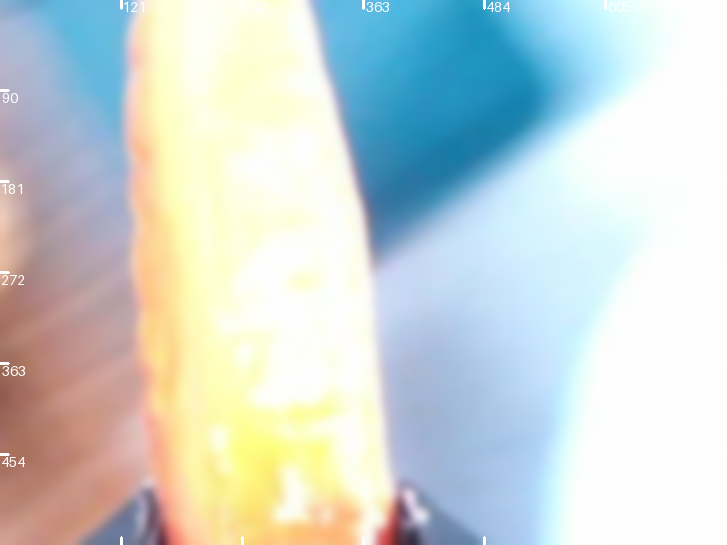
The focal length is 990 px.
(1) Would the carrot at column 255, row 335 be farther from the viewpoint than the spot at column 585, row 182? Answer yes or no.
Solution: No.
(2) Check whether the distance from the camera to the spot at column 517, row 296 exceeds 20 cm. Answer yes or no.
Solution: Yes.
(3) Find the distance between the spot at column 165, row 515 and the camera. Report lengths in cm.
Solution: 11.1
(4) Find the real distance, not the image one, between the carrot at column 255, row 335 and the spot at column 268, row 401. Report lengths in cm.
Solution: 0.7
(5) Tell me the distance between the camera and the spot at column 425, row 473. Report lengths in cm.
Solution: 34.7
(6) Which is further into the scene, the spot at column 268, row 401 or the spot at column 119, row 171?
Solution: spot at column 119, row 171
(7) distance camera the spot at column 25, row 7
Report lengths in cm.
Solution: 35.7
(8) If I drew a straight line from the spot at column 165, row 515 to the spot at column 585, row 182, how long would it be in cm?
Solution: 33.0
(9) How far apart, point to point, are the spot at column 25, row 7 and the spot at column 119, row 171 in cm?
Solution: 7.6
